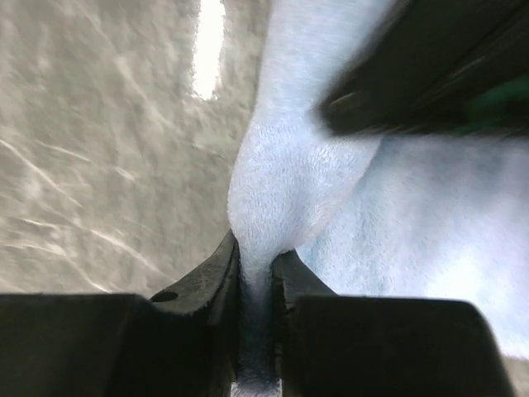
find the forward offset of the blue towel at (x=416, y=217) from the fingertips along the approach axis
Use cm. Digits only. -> 1.3
